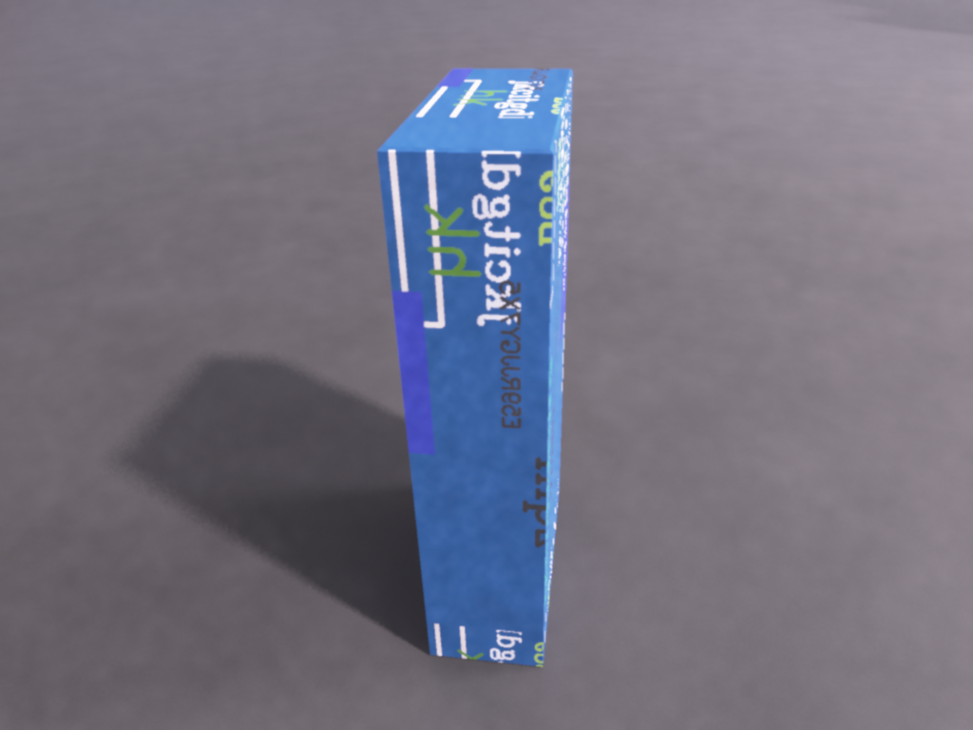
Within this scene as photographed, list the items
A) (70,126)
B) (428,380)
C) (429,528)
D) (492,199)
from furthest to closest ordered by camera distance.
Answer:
1. (70,126)
2. (429,528)
3. (428,380)
4. (492,199)

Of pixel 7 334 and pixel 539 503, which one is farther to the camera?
pixel 7 334

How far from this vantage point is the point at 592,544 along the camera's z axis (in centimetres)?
30.0

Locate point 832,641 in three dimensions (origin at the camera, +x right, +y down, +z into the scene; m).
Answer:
(0.121, 0.096, 0.259)

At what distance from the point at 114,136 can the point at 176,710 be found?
80.5cm

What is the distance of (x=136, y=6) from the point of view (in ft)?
6.76

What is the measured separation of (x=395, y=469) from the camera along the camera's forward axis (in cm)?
34.4

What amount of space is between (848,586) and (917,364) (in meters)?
0.18

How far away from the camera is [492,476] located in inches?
8.28

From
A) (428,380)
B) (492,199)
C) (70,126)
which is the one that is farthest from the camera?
(70,126)

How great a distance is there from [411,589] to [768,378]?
22.8 centimetres

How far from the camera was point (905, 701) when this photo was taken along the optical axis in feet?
0.78

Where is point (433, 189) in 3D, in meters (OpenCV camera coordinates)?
(-0.012, -0.040, 0.168)

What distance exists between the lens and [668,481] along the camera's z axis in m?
0.33

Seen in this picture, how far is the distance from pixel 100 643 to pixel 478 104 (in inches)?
8.98

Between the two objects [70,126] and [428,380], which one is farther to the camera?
[70,126]

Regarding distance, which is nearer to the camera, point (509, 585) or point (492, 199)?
point (492, 199)

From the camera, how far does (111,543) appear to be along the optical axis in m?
0.31

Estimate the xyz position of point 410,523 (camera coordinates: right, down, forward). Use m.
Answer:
(-0.032, 0.067, 0.313)

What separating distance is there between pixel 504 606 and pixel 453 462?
0.197 ft

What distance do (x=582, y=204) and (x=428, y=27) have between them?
1.11 meters

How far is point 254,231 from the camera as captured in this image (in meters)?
0.60

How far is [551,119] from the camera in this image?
0.595 feet
